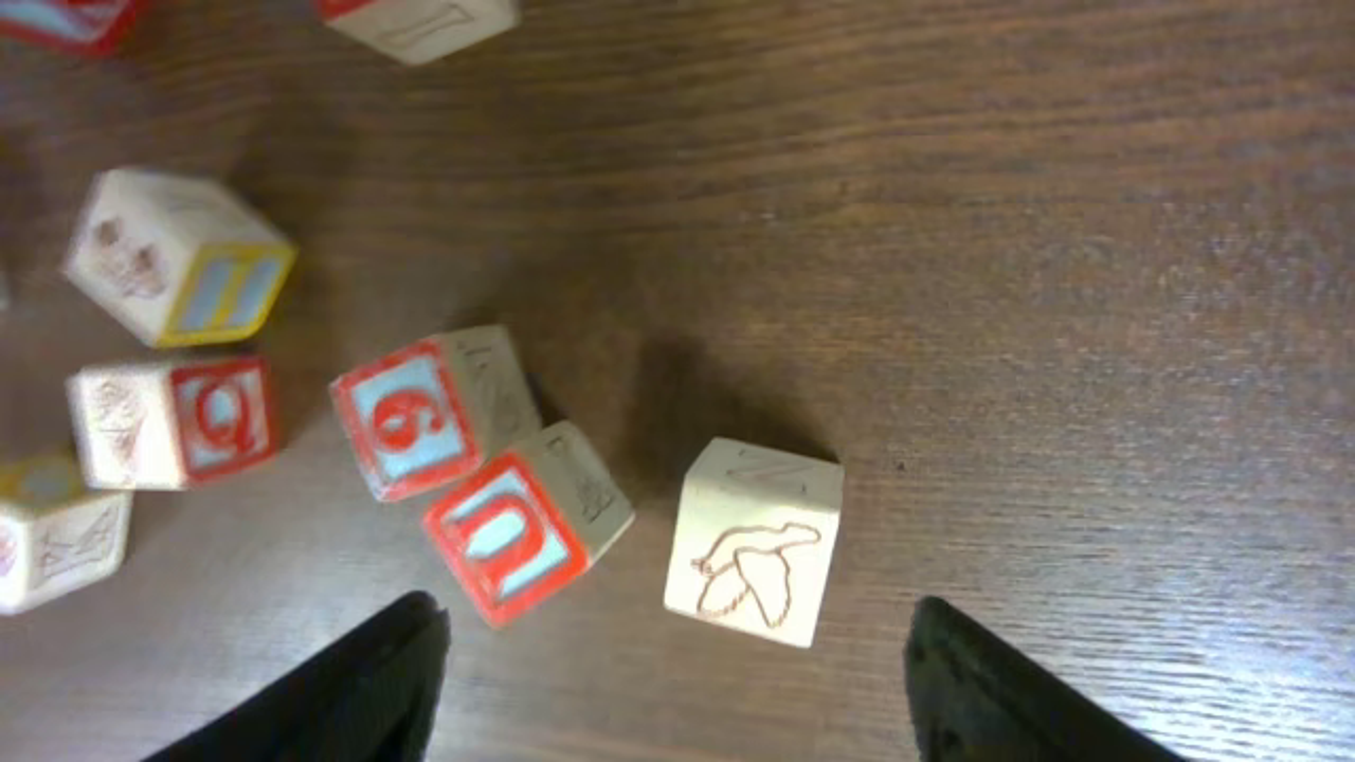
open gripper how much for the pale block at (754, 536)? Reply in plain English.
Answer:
Maybe 29 mm.
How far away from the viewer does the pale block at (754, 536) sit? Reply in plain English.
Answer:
That's 133 mm.
